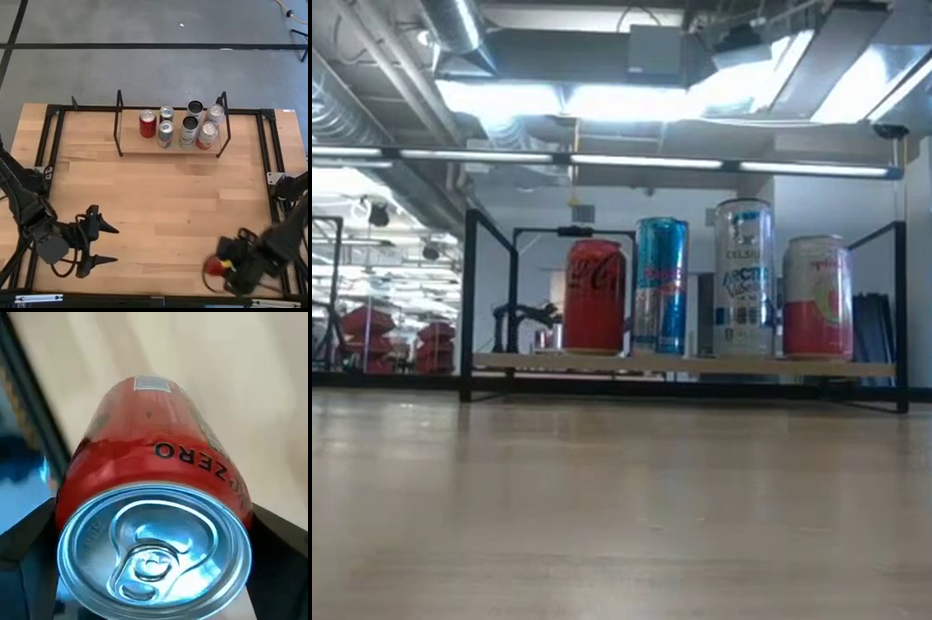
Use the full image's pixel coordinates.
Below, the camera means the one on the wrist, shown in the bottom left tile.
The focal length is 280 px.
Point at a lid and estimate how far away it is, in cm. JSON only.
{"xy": [153, 554], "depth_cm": 7.5}
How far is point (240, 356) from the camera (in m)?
0.215
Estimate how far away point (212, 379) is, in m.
0.223
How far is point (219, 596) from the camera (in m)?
0.082
